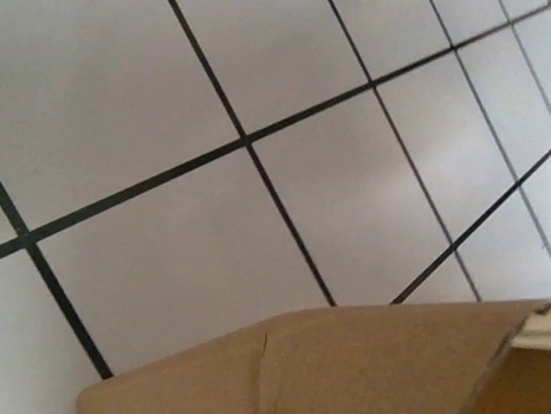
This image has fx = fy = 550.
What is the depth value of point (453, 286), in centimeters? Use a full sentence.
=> Point (453, 286) lies at roughly 29.6 cm from the camera.
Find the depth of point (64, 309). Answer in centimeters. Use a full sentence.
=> The camera is separated from point (64, 309) by 17.0 cm.
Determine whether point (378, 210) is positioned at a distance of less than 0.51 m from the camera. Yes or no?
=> Yes.
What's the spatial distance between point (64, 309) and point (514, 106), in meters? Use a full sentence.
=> Point (514, 106) lies at a distance from point (64, 309) of about 0.348 m.
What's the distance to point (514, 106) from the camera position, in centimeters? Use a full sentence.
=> Point (514, 106) is at a depth of 40.1 cm.
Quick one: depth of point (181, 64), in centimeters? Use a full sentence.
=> Point (181, 64) sits 22.6 cm from the camera.
